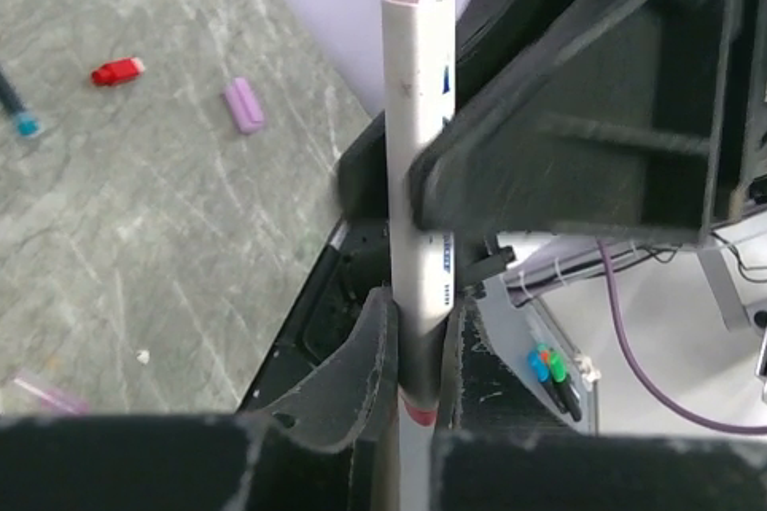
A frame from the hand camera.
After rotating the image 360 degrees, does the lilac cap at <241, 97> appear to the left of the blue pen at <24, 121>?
No.
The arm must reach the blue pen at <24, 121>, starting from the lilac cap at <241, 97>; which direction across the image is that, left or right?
Left.
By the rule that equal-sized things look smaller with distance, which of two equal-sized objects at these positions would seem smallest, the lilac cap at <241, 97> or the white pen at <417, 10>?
The lilac cap.
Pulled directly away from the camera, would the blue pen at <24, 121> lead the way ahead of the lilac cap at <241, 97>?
No.
